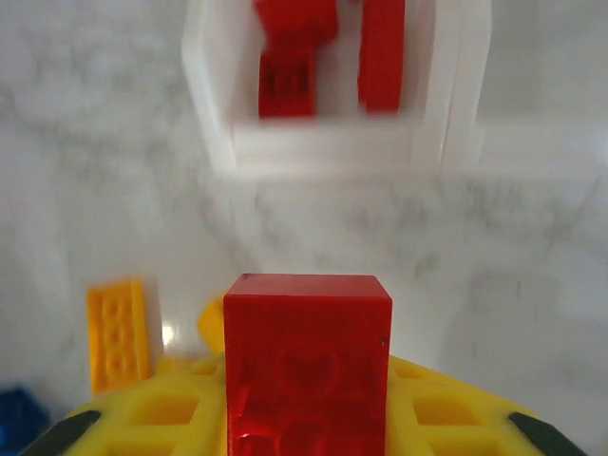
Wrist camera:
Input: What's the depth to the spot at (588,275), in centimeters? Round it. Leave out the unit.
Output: 19
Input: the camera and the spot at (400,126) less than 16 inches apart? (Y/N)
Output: Y
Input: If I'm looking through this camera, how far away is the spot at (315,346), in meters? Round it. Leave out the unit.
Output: 0.07
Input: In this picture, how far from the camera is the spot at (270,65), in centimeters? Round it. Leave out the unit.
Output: 22
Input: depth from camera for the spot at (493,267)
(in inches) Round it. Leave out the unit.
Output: 8
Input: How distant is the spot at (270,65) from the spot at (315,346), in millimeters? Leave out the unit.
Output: 195
